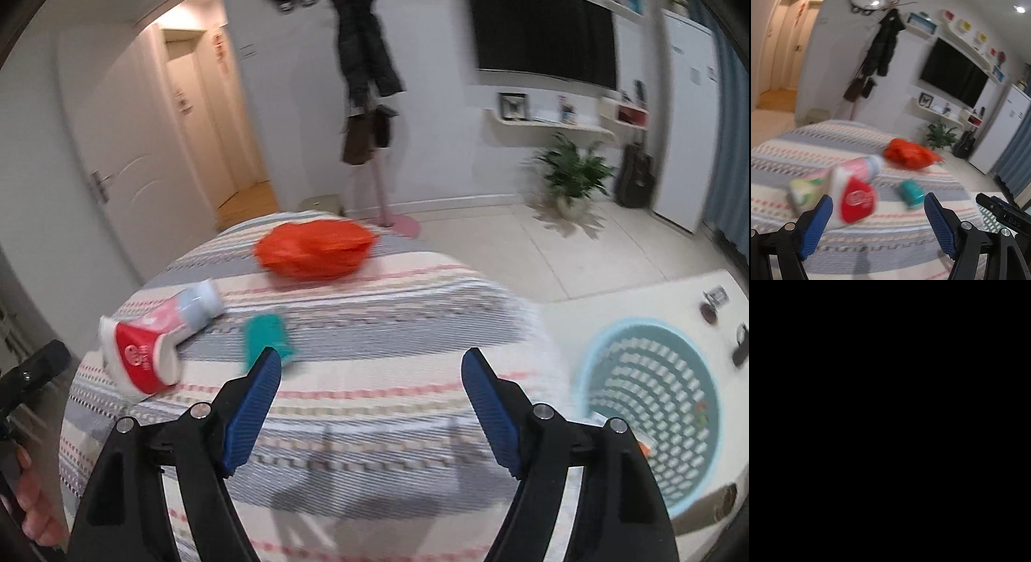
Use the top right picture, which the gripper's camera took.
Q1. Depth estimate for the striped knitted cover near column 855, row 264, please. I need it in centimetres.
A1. 16.6 cm

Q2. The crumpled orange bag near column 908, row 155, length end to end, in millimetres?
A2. 121 mm

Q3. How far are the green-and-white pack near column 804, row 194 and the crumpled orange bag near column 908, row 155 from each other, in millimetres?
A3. 234 mm

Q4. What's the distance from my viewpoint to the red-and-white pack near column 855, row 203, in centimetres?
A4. 18.5 cm

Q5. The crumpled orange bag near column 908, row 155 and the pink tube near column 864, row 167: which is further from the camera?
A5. The crumpled orange bag

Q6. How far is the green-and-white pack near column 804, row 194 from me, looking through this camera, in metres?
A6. 0.166 m

